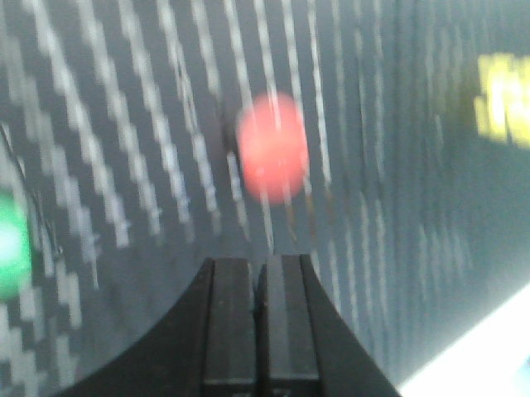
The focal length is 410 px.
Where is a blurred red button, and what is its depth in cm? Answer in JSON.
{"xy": [272, 148], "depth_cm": 20.3}
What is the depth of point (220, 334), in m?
0.078
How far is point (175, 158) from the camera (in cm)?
20.4
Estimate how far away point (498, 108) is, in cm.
29.1
